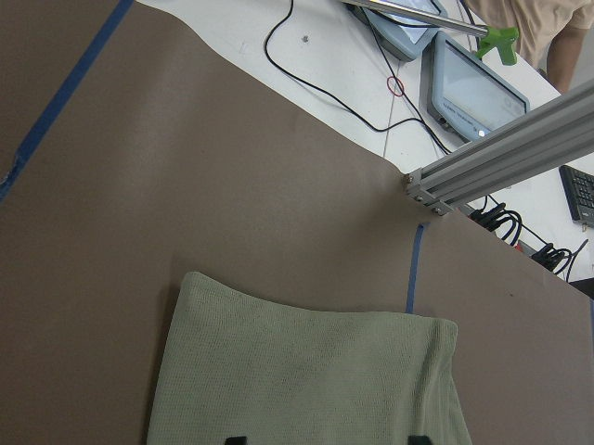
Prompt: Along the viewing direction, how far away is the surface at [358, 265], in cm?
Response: It's about 46.5 cm away.

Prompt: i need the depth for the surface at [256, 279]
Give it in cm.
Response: Estimated at 39.4 cm.

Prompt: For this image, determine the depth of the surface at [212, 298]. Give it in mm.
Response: The camera is 365 mm from the surface at [212, 298].

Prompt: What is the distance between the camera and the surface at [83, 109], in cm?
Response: 35.6 cm from the camera.

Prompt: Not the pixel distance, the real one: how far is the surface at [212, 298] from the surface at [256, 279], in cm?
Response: The distance is about 4.7 cm.

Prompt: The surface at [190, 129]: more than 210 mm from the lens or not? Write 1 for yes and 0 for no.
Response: 1

